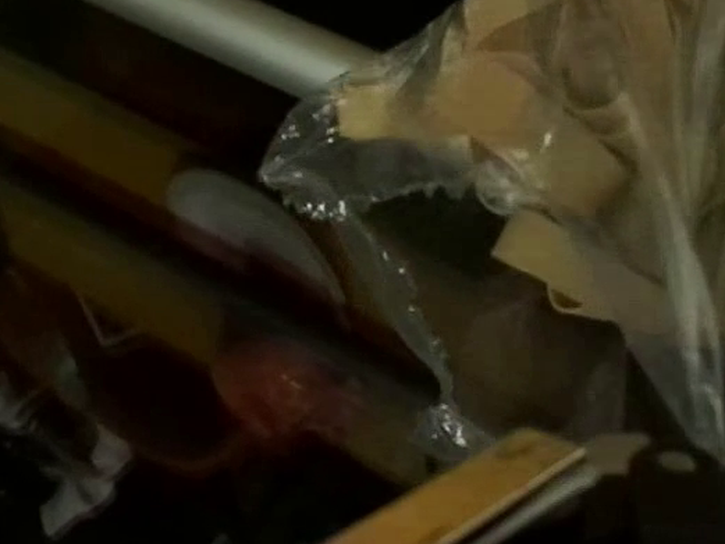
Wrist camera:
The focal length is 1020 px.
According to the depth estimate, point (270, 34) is fifty-three centimetres from the camera.
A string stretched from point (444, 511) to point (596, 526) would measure two centimetres.
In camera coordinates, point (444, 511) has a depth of eleven centimetres.
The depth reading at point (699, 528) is ten centimetres.
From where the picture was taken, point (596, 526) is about twelve centimetres away.
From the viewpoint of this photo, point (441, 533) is eleven centimetres away.
